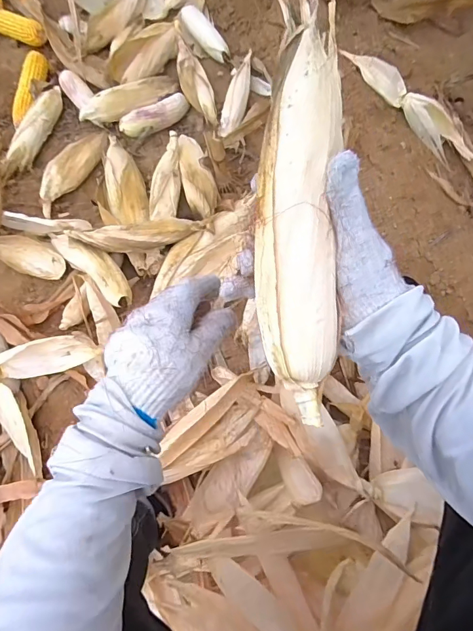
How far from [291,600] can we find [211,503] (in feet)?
0.636

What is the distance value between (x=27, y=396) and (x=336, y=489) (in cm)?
64.9

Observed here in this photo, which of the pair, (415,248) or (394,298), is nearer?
(394,298)

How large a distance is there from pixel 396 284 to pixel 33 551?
0.315 m

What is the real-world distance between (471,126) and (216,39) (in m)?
0.646

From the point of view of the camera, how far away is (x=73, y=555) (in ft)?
0.912

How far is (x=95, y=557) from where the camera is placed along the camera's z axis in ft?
0.933

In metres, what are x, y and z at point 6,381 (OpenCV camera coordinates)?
(-0.470, 0.134, 0.839)

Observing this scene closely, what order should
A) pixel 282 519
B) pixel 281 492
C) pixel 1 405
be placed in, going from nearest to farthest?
1. pixel 282 519
2. pixel 281 492
3. pixel 1 405

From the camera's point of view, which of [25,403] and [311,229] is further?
[25,403]

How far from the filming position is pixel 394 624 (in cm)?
54.9

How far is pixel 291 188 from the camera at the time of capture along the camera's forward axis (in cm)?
29.2

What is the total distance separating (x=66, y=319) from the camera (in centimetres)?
86.0

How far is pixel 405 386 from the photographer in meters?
0.322

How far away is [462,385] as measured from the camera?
29.6 cm

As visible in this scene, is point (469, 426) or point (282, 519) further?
point (282, 519)

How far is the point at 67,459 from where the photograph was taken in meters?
0.296

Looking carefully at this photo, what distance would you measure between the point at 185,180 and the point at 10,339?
19.19 inches

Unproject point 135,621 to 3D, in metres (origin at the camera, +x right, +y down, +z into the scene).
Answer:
(-0.094, 0.286, 0.384)

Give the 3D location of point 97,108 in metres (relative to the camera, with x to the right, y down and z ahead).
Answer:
(-0.316, -0.469, 0.931)

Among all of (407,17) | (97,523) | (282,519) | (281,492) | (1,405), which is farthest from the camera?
(407,17)

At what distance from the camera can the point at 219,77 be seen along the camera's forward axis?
1.045 metres

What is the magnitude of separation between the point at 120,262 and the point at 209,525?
0.554 m
